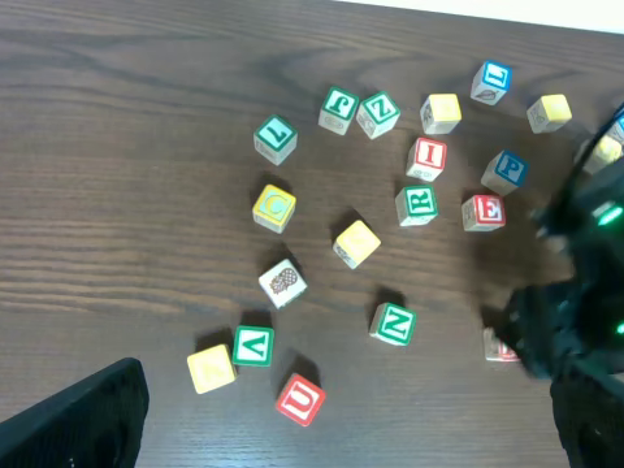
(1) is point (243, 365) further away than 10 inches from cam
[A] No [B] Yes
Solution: [B] Yes
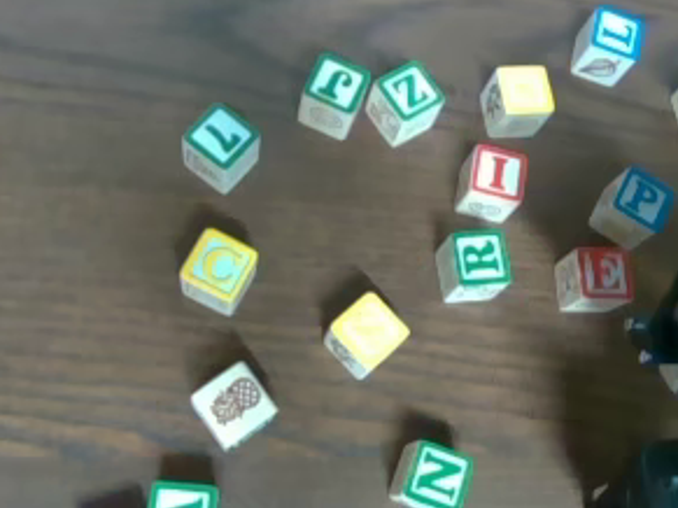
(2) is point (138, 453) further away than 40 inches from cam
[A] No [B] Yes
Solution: [A] No
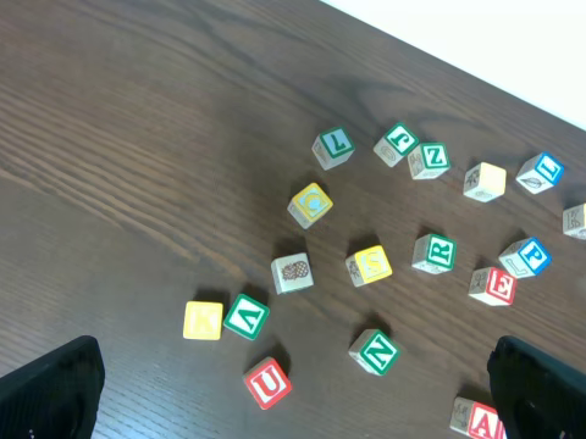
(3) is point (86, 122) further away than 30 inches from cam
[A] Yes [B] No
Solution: [B] No
